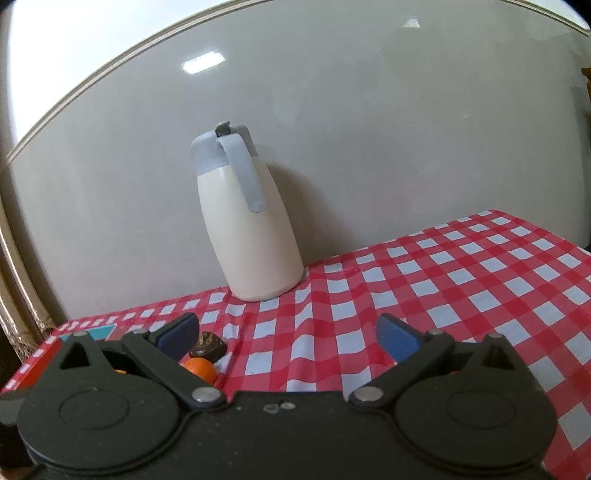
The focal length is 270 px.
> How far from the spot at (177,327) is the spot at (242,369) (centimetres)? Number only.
19.4
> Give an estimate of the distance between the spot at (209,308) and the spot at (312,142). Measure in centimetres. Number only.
32.8
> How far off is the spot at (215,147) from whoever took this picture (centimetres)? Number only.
33.7
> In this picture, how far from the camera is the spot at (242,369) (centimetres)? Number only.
27.6
